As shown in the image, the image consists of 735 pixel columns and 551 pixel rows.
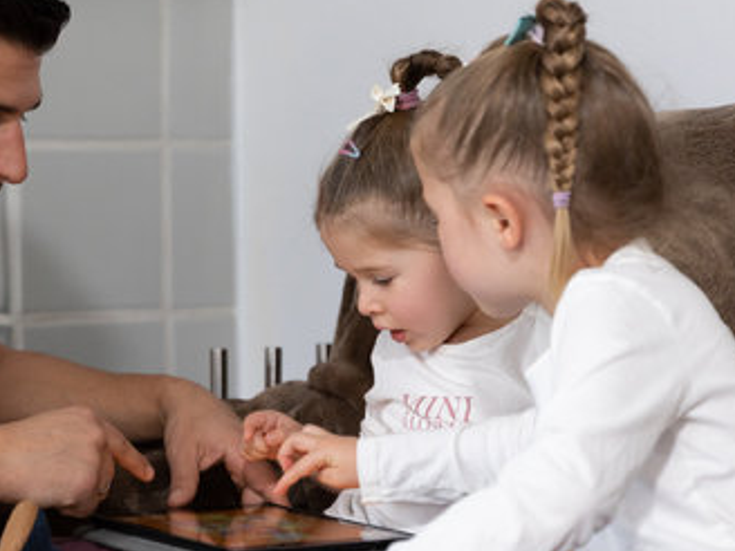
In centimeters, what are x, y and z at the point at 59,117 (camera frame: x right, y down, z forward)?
(-51, -26, 261)

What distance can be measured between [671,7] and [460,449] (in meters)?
0.70

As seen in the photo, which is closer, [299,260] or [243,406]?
[243,406]

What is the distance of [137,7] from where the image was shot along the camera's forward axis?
264 centimetres

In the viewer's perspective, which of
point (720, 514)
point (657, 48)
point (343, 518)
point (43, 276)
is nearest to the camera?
point (720, 514)

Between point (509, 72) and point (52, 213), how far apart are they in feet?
4.99

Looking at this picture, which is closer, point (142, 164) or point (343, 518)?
point (343, 518)

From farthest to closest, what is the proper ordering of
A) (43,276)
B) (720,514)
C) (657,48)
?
(43,276) → (657,48) → (720,514)

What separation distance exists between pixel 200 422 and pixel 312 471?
26cm

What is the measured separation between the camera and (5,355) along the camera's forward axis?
1.89 m

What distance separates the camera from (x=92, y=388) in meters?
1.83

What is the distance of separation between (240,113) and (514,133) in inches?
61.8

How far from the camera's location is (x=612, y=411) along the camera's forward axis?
43.8 inches

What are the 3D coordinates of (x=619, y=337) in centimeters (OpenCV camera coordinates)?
(17, 4, 113)

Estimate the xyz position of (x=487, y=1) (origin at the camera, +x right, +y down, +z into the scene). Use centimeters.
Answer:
(16, -38, 222)

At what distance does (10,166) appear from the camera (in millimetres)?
1583

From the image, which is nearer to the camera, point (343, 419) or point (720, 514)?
point (720, 514)

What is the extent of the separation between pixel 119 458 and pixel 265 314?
1.19 m

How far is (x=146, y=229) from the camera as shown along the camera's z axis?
2701 mm

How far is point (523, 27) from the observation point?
4.13ft

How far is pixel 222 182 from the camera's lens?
9.05ft

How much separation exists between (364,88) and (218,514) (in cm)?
104

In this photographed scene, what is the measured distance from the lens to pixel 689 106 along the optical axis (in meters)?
1.89
